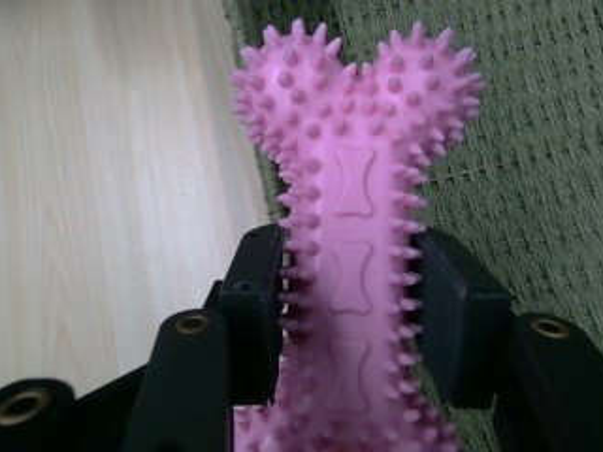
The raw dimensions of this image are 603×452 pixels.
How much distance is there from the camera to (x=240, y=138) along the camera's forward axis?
0.285 m

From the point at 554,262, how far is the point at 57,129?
1.156ft

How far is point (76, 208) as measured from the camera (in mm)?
292

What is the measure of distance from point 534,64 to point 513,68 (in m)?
0.013

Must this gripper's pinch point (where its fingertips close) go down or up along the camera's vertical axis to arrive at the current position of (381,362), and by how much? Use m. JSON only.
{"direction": "down", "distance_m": 0.017}

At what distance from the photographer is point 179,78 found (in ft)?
0.987

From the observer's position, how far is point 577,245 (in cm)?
24.1

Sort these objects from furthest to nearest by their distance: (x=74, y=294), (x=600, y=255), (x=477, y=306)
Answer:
1. (x=74, y=294)
2. (x=600, y=255)
3. (x=477, y=306)

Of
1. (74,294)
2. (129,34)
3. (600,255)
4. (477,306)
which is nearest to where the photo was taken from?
(477,306)

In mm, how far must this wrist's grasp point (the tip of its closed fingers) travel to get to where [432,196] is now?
163

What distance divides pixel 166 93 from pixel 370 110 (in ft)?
0.859

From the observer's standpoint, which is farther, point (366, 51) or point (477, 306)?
point (366, 51)

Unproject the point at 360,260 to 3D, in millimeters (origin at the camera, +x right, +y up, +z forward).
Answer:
(11, -6, 74)

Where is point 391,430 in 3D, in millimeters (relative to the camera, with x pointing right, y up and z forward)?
(15, -35, 70)

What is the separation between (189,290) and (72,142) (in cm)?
14.5

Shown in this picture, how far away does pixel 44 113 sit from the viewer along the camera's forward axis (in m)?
0.310

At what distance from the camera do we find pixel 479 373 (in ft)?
0.226

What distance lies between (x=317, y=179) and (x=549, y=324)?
4.5cm

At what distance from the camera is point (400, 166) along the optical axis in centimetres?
7.5

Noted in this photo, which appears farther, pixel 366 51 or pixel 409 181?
pixel 366 51

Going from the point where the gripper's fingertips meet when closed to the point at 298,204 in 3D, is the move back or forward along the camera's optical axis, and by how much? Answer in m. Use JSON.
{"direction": "back", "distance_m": 0.033}

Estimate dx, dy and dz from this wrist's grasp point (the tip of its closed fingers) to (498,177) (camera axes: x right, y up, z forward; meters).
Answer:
(0.113, 0.037, 0.142)

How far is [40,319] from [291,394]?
27.4cm

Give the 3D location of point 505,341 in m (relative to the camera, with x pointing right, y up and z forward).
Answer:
(0.033, -0.019, 0.066)

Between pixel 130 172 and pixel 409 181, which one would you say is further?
pixel 130 172

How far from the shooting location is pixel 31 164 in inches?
11.93

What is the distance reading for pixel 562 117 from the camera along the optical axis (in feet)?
0.840
